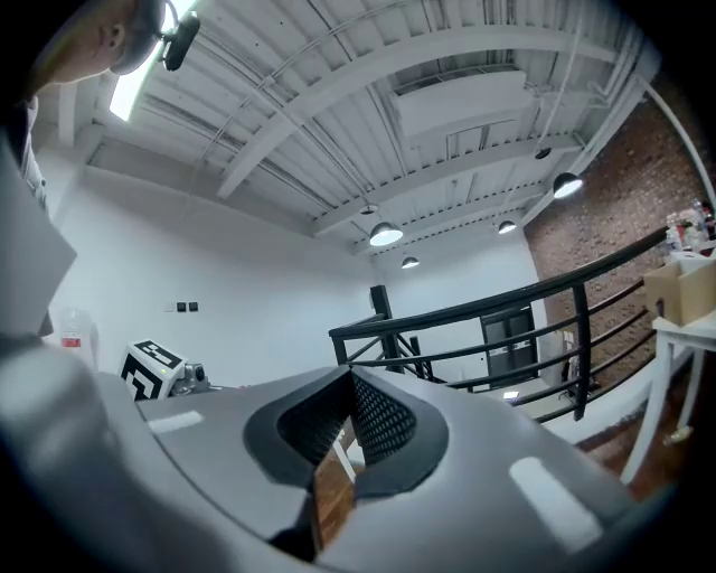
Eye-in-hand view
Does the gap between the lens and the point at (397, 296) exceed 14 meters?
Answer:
no
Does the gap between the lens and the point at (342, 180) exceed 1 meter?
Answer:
yes
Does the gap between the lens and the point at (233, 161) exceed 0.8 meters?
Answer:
yes
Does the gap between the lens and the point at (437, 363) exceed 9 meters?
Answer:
no
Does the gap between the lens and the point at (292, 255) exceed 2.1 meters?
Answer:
yes
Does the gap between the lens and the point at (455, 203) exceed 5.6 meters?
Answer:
no
